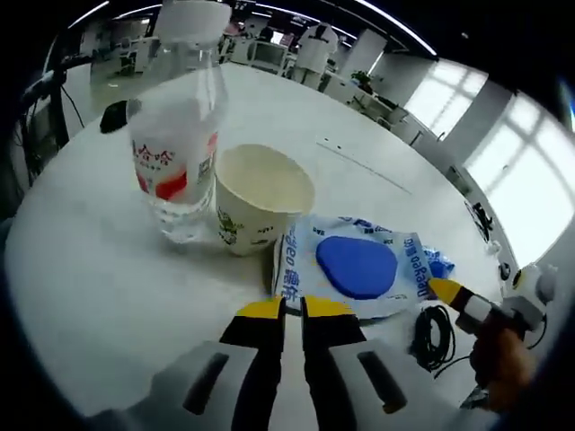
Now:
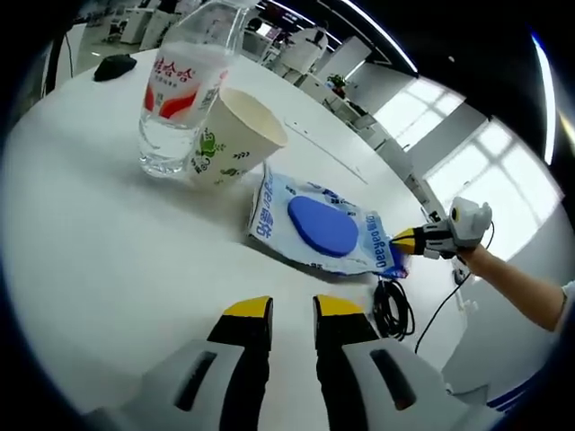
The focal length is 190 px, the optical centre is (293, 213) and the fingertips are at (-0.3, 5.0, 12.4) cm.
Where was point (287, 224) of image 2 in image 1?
[316, 275]
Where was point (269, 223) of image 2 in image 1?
[295, 283]
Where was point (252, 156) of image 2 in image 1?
[277, 229]
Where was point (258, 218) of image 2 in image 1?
[281, 282]
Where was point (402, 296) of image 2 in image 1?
[446, 320]
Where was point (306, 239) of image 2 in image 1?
[339, 287]
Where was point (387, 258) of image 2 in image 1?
[429, 283]
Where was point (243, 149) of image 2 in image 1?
[266, 225]
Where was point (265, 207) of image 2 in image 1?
[289, 267]
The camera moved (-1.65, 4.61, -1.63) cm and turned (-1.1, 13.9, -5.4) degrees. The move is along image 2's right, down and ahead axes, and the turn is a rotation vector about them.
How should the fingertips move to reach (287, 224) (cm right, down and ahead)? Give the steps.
Same point in image 1: (316, 275)
Lens distortion: small
With the camera's turn undone = (316, 275) rotated by (1.1, -13.9, 5.4) degrees = (264, 271)
Disparity in y = 271 - 224 = 47 px
Pixels from centre = 271 - 213 = 58 px
Depth = (focal length × move down - pixels from centre × move ahead) / disparity = (190 × 4.61 - 58 × (-1.63)) / 47 = (875.9 - (-94.54)) / 47 = 970.44 / 47 = 20.6 cm
Right of the camera = (x - centre x) × depth / focal length = (287 - 293) × 20.6 / 190 = -0.7 cm
Down from the camera = (y - centre y) × depth / focal length = (224 - 213) × 20.6 / 190 = 1.2 cm
Offset = (right, down, depth) - fingertips = (-0.7, 1.2, 20.6) - (-0.3, 5.0, 12.4) = (-0.4, -3.8, 8.2) cm
Between the fingers? no
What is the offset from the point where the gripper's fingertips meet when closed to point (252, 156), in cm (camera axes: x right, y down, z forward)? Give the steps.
Same point in image 1: (277, 229)
Lens distortion: small
With the camera's turn undone = (277, 229) rotated by (1.1, -13.9, 5.4) degrees = (227, 222)
Disparity in y = 222 - 156 = 66 px
Pixels from centre = 222 - 213 = 9 px
Depth = (focal length × move down - pixels from centre × move ahead) / disparity = (190 × 4.61 - 9 × (-1.63)) / 66 = (875.9 - (-14.67)) / 66 = 890.57 / 66 = 13.5 cm
Right of the camera ≈ -3.0 cm
Down from the camera ≈ -4.3 cm
Offset = (right, down, depth) - fingertips = (-3.0, -4.3, 13.5) - (-0.3, 5.0, 12.4) = (-2.7, -9.3, 1.1) cm
Between the fingers? no
